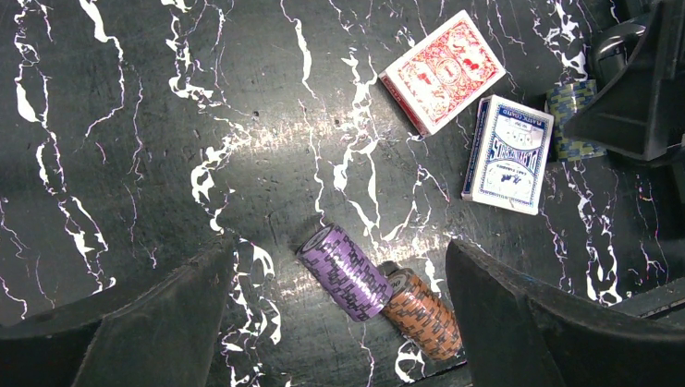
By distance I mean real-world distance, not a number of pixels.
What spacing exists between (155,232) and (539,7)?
1.271 ft

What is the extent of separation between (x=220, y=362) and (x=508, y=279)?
264 millimetres

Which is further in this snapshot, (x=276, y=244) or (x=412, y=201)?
(x=412, y=201)

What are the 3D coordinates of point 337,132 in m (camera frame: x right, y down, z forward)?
(-0.004, -0.049, 0.324)

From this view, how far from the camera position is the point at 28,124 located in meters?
0.27

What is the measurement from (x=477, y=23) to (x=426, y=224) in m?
0.19

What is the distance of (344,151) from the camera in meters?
0.33

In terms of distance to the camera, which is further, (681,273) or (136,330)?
(681,273)

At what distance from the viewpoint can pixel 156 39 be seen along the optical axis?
29.1cm

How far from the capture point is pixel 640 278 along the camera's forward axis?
399mm

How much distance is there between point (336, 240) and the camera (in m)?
0.28

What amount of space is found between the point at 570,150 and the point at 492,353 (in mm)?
313

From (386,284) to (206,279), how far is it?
19.4 cm

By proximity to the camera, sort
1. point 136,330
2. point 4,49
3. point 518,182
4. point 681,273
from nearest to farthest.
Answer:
point 136,330
point 4,49
point 518,182
point 681,273

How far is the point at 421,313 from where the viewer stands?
0.976 ft

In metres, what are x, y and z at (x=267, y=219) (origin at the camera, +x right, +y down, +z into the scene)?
(-0.058, 0.020, 0.310)

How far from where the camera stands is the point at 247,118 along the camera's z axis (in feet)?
1.00

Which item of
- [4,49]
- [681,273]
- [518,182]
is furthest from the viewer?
[681,273]

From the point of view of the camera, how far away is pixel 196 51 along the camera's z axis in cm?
29.8

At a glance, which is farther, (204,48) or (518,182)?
(518,182)

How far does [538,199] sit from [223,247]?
11.72 inches

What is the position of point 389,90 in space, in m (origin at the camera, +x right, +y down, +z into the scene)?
(0.039, -0.086, 0.332)

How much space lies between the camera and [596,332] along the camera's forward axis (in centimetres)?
6.0
